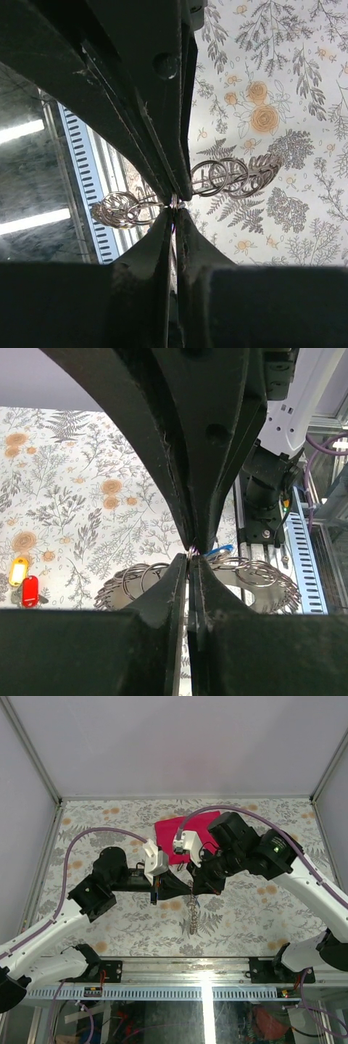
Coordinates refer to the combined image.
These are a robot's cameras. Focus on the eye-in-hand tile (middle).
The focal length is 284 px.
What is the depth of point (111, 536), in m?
0.494
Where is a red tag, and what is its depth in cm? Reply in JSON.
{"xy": [29, 590], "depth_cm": 42.2}
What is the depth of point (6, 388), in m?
0.700
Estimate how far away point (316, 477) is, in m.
0.610
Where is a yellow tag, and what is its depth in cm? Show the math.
Pixel: (17, 570)
Edge pixels: (16, 587), (22, 557)
Size in the image = √((22 − 16)² + (587 − 557)²) = 31 px
True size ≈ 4.8 cm
Depth = focal length × true size / size in the image = 284 × 4.8 / 31 = 44.0 cm
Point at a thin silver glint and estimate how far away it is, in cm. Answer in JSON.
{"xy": [191, 554], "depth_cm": 14.0}
